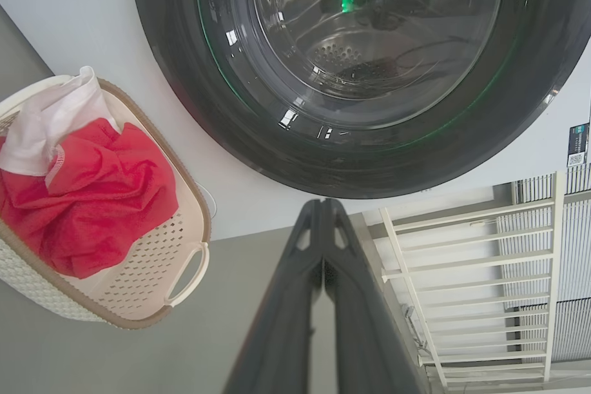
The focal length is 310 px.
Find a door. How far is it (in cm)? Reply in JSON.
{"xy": [180, 93], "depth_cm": 40.4}
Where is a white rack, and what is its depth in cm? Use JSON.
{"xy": [480, 262], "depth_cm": 167.4}
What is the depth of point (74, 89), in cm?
35.4
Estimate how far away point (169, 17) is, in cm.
35.2
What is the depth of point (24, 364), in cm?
36.6
